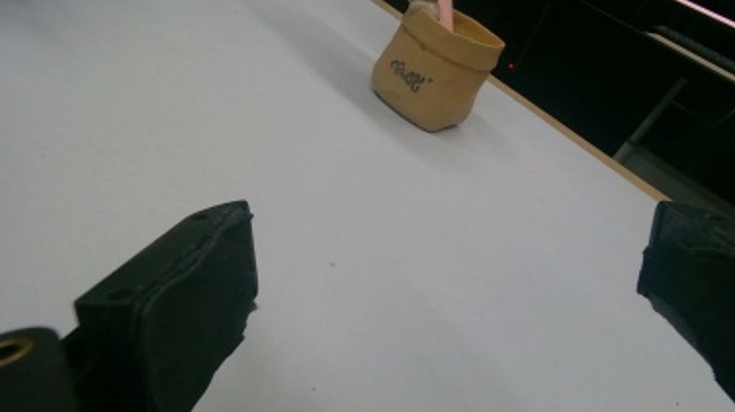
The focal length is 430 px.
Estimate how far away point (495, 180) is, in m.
0.315
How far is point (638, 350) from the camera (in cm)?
22.7
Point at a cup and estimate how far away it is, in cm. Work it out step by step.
Pixel: (436, 65)
Opposite edges: (390, 41), (477, 90)
Size in pixels = √((477 - 390)² + (90 - 41)²) = 100 px
True size ≈ 7.5 cm
Depth = focal length × true size / size in pixels = 430 × 7.5 / 100 = 32.2 cm
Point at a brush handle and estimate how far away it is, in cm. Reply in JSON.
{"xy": [446, 14], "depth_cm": 32.2}
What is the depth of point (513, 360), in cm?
18.9
